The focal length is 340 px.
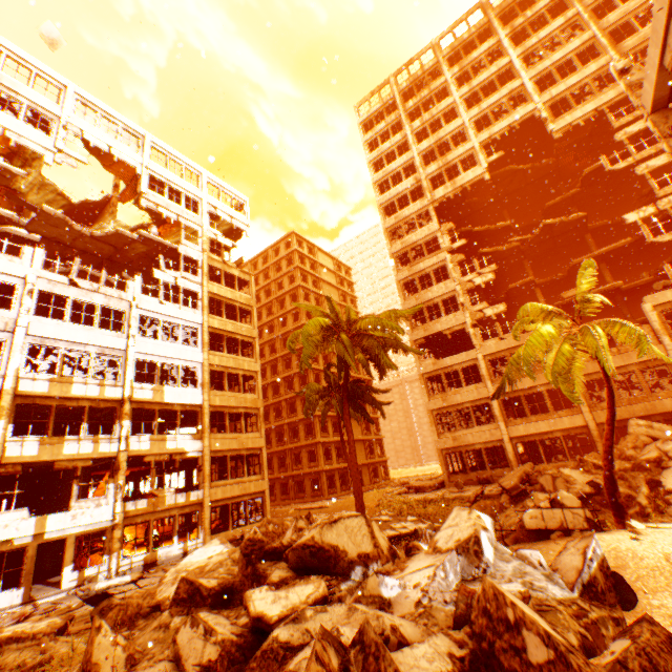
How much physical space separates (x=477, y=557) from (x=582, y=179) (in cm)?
3127

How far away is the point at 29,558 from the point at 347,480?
31.7 m

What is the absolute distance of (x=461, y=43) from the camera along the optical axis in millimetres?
32688

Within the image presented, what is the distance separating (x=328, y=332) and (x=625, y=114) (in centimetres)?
2884

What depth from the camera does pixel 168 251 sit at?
84.7ft

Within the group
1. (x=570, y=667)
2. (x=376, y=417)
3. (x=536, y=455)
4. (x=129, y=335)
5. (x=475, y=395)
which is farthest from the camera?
(x=376, y=417)

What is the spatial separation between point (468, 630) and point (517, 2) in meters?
44.7

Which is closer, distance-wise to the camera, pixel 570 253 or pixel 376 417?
pixel 570 253

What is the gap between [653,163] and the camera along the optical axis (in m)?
21.7

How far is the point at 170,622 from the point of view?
5.81 m

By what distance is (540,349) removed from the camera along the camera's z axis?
1208 centimetres

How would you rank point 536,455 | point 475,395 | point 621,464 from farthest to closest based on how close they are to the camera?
point 536,455
point 475,395
point 621,464

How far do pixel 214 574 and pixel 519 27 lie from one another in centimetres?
4322

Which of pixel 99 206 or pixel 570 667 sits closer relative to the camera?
pixel 570 667

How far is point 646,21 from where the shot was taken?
82.8 ft

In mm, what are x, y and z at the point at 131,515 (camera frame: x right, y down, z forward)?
(-10608, 9299, 17453)

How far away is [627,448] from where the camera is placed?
16359mm

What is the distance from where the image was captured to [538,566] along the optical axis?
5359 mm

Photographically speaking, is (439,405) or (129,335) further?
(439,405)

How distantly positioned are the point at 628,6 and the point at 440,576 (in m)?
38.9

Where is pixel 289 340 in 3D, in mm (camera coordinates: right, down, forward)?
(-2679, 271, 19266)

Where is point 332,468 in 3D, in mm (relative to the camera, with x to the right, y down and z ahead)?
(-436, 15751, 39844)

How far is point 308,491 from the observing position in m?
39.0
